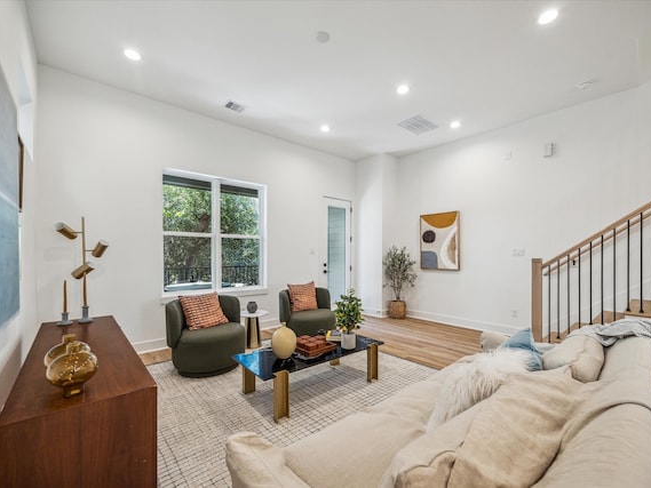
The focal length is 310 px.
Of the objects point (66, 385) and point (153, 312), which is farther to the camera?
point (153, 312)

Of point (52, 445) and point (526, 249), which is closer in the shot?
point (52, 445)

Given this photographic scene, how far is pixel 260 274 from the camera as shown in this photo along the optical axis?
16.3ft

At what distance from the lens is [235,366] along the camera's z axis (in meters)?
3.21

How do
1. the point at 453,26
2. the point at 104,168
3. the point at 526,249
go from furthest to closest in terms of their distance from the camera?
1. the point at 526,249
2. the point at 104,168
3. the point at 453,26

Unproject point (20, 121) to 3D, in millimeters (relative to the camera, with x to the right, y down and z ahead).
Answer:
(-2529, -1014, 2553)

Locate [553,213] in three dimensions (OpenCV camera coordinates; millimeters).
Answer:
(3138, -426, 4199)

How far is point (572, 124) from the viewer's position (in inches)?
159

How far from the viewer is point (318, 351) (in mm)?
2645

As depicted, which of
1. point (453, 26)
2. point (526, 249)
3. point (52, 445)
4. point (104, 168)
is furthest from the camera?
point (526, 249)

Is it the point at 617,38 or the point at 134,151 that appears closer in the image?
the point at 617,38

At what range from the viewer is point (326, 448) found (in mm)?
1136

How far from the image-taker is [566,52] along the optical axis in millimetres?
2913

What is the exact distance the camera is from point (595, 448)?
64 cm

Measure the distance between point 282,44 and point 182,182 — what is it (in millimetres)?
2334

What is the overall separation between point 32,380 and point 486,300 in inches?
204

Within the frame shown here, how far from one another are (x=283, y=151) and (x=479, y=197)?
334 cm

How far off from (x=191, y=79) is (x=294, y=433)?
3.65m

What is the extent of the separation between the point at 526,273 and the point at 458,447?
14.9 feet

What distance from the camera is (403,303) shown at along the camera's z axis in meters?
5.69

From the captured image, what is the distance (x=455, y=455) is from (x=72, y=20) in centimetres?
387

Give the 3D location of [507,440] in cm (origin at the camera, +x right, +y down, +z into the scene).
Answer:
(45, 48, 75)

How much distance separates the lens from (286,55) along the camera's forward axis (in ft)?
9.88
